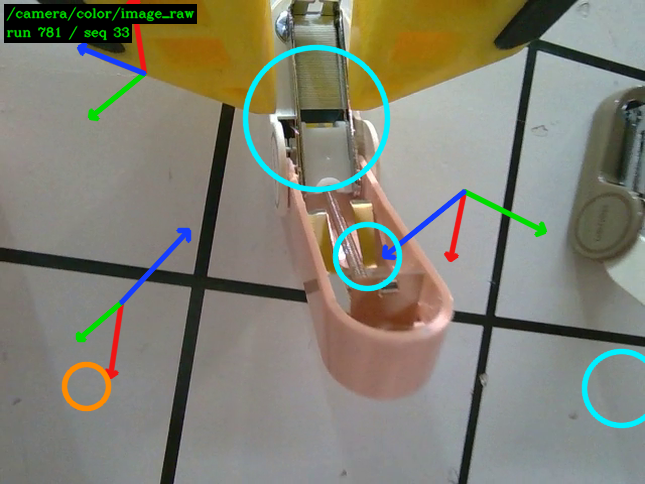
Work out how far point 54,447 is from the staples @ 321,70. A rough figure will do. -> 132mm
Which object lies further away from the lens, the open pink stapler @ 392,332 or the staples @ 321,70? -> The staples
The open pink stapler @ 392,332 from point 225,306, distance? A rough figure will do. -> 75mm
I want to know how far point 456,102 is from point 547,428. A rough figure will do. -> 124mm
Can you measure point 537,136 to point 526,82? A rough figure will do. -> 20mm
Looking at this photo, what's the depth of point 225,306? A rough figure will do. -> 123mm
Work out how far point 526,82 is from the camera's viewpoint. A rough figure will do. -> 141mm
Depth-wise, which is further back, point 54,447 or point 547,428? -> Point 547,428
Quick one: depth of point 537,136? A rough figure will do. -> 143mm
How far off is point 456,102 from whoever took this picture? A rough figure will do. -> 136mm
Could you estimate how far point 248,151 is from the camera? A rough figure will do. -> 123mm
